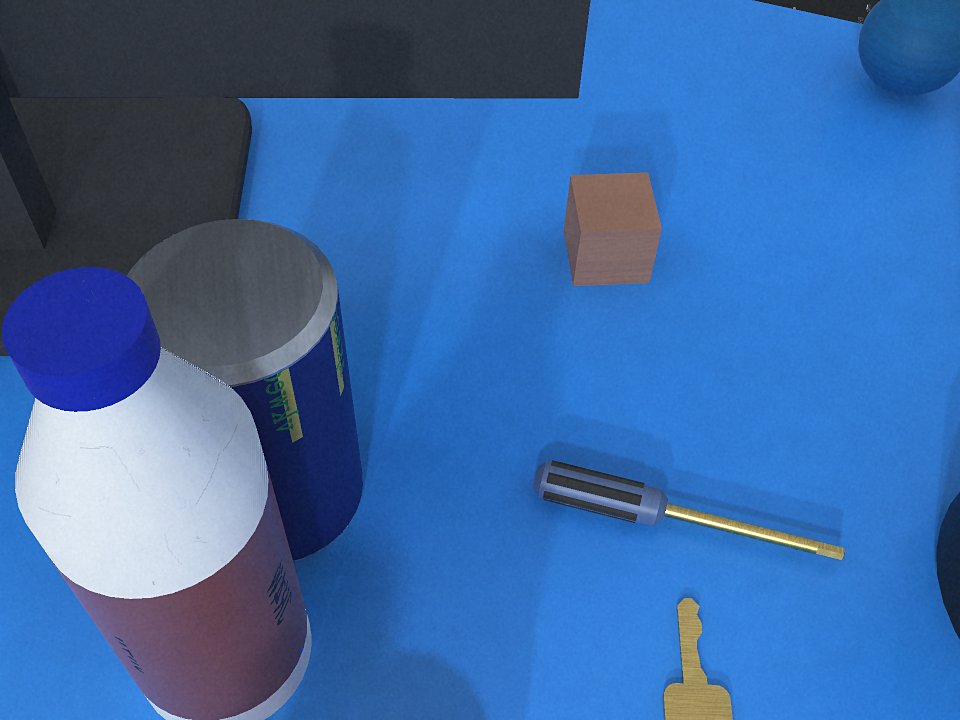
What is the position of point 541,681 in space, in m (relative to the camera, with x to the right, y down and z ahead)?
(0.022, 0.113, 0.363)

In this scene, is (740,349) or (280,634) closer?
(280,634)

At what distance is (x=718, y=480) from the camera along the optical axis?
414mm

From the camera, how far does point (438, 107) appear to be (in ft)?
1.797

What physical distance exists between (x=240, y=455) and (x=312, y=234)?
24.7 centimetres

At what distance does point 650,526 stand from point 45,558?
23.0 cm

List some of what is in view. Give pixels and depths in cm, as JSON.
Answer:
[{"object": "bottle", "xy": [155, 502], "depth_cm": 24.1}, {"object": "can", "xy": [270, 354], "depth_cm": 29.4}]

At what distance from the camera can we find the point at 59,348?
215 millimetres

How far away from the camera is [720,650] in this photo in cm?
37.1

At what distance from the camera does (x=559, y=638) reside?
37.2cm

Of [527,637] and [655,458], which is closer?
[527,637]

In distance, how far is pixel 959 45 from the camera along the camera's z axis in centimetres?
52.2

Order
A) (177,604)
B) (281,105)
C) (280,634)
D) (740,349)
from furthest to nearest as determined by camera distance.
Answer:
(281,105) > (740,349) > (280,634) > (177,604)

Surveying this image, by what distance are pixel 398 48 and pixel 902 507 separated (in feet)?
0.893

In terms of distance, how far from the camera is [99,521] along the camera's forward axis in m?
0.240

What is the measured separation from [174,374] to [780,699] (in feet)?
0.794

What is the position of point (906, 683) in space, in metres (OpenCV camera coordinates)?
(0.151, 0.114, 0.365)

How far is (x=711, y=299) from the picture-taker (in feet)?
1.546
